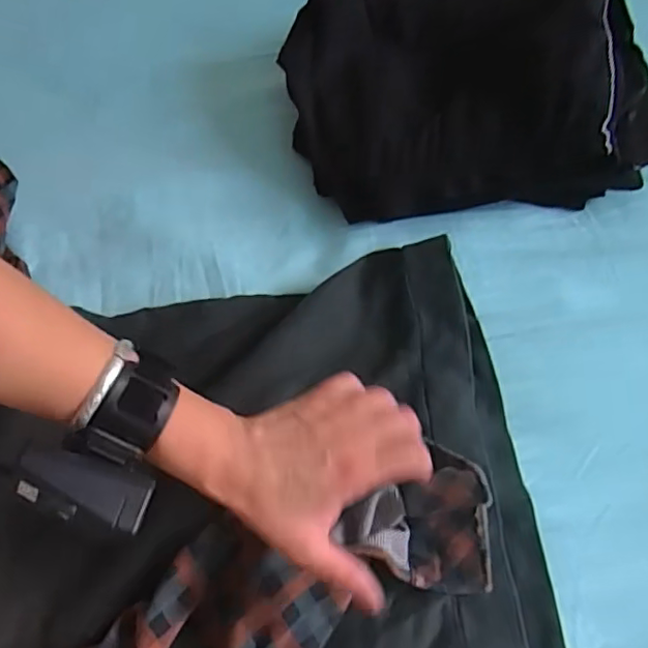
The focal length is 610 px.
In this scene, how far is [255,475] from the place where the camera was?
35.8 cm

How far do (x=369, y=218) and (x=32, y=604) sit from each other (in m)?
0.410

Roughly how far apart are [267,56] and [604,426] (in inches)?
20.21

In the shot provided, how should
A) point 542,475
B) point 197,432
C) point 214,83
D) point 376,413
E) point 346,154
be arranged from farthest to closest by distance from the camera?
point 214,83 > point 346,154 > point 542,475 > point 376,413 > point 197,432

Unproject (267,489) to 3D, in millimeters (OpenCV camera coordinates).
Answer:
(-33, 95, 358)

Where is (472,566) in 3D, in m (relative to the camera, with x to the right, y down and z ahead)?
(0.100, 0.163, 0.424)

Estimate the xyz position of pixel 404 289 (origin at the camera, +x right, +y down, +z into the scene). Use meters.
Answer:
(0.065, -0.029, 0.502)

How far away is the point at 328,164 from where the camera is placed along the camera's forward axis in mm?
580

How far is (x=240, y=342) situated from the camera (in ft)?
1.642

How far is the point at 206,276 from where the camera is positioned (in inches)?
21.41

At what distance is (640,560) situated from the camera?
44.1cm

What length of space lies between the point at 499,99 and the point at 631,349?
24.3cm

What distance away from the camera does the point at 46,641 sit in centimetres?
41.7

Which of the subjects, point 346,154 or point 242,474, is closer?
point 242,474

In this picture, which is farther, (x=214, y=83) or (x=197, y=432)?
(x=214, y=83)

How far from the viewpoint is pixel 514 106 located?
1.771 feet

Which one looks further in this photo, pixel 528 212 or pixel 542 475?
pixel 528 212

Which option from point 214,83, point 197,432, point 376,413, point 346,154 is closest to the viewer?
point 197,432

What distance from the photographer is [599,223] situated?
579mm

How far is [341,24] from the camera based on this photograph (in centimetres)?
60.4

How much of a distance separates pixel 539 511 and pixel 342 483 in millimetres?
172

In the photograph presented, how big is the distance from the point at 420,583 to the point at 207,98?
534mm

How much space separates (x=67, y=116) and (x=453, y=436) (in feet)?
1.842
